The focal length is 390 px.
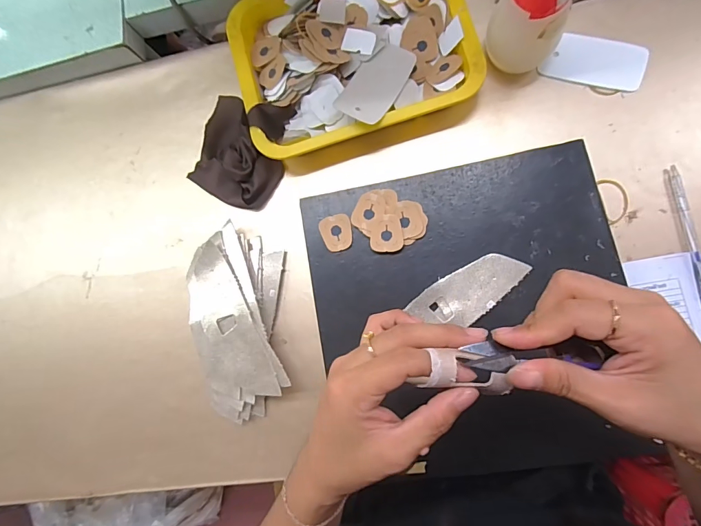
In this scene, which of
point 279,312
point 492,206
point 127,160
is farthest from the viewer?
point 127,160

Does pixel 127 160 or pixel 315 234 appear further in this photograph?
pixel 127 160

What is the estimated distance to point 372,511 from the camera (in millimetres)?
411

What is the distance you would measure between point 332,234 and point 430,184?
4.55 inches

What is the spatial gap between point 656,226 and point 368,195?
0.291m

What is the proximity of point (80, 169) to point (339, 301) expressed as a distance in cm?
38.3

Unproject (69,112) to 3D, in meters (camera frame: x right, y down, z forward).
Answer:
(-0.366, -0.196, 0.503)

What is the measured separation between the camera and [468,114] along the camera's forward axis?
1.413 feet

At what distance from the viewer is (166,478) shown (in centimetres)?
44.6

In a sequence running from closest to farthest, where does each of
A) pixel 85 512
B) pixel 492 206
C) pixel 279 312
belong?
pixel 492 206 < pixel 279 312 < pixel 85 512

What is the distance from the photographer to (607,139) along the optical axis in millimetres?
405

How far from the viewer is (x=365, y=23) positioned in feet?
1.408

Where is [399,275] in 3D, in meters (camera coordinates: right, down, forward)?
(0.051, 0.013, 0.403)

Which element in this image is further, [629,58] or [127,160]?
[127,160]

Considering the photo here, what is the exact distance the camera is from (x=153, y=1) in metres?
0.473

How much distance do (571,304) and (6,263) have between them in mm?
637

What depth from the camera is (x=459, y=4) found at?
40.0 cm

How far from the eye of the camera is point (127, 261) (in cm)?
47.5

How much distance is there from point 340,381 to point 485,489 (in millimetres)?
269

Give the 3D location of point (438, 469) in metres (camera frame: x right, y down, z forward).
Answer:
(0.091, 0.212, 0.397)

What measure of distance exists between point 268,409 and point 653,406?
354mm

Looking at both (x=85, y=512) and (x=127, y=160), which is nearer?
(x=127, y=160)

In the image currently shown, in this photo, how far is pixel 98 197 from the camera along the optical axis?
0.492 meters
